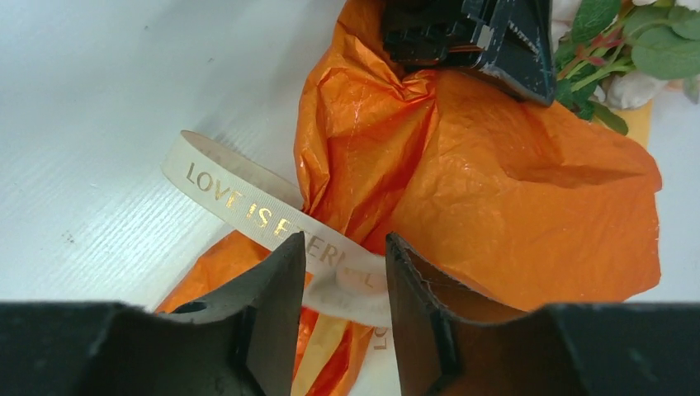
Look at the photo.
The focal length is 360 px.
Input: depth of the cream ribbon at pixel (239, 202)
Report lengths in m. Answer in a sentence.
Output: I'd say 0.168 metres.
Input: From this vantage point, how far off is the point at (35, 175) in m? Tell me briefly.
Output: Close to 0.208 metres.
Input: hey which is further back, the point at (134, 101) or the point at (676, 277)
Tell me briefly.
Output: the point at (676, 277)
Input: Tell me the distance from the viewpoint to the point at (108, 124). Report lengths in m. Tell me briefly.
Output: About 0.215 metres.
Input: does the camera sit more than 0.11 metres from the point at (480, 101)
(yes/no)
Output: yes
